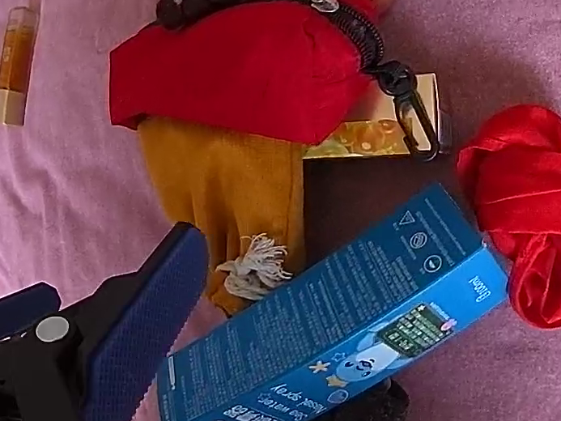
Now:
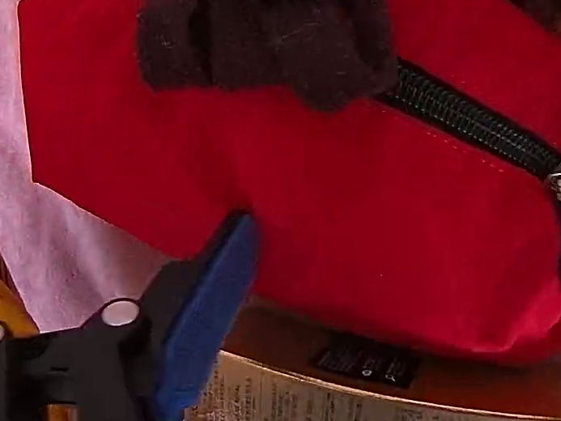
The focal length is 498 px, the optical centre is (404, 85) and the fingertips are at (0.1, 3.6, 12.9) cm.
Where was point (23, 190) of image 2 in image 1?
[118, 193]
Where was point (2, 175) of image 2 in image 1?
[102, 192]
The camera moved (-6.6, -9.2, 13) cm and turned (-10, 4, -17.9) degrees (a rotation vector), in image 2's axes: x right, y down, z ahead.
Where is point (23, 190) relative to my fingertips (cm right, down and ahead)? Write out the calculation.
Match in image 1: (118, 193)
Lens distortion: too large to triangulate
Depth: about 16.6 cm
Right of the camera: about -16.6 cm
Down from the camera: about 4.6 cm
Offset = (right, down, depth) - fingertips = (-16.6, 4.6, 16.6) - (0.1, 3.6, 12.9) = (-16.7, 1.0, 3.7) cm
Would the fingertips close on that exact spot? no
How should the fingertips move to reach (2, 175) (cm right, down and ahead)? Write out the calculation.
Match in image 1: (102, 192)
Lens distortion: too large to triangulate
Depth: about 17.0 cm
Right of the camera: about -18.4 cm
Down from the camera: about 4.1 cm
Offset = (right, down, depth) - fingertips = (-18.4, 4.1, 17.0) - (0.1, 3.6, 12.9) = (-18.5, 0.5, 4.1) cm
Would the fingertips close on that exact spot? no
